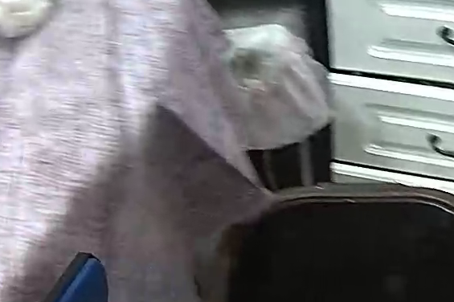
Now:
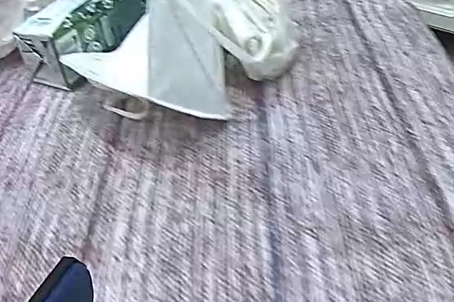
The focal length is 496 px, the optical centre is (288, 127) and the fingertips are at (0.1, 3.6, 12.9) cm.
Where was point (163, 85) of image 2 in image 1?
out of view
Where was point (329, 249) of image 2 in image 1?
[25, 134]
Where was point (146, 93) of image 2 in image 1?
out of view
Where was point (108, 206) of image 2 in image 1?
out of view
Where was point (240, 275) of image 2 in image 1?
out of view
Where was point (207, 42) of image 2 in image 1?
out of view
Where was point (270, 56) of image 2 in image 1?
[12, 14]
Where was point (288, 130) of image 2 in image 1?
[25, 65]
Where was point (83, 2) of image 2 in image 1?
out of view
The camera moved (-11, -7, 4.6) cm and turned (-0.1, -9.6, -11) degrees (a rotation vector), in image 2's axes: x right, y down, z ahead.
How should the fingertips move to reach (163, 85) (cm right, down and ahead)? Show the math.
In image 1: out of view, so can't triangulate
Depth ≈ 22.9 cm
Right of the camera = (x − centre x) × depth ÷ focal length = (163 − 288) × 22.9 ÷ 496 = -5.8 cm
Down from the camera = (y − centre y) × depth ÷ focal length = (85 − 127) × 22.9 ÷ 496 = -1.9 cm
Offset = (right, down, depth) − fingertips = (-5.8, -1.9, 22.9) − (0.1, 3.6, 12.9) = (-5.9, -5.5, 10.0) cm
If I closed now, would that point be between the fingertips? no
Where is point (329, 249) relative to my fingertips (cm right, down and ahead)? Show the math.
In image 1: (25, 134)
Lens distortion: too large to triangulate
Depth ≈ 20.1 cm
Right of the camera = (x − centre x) × depth ÷ focal length = (329 − 288) × 20.1 ÷ 496 = 1.7 cm
Down from the camera = (y − centre y) × depth ÷ focal length = (249 − 127) × 20.1 ÷ 496 = 4.9 cm
Offset = (right, down, depth) − fingertips = (1.7, 4.9, 20.1) − (0.1, 3.6, 12.9) = (1.6, 1.3, 7.2) cm
If I closed now, would that point be between the fingertips? no
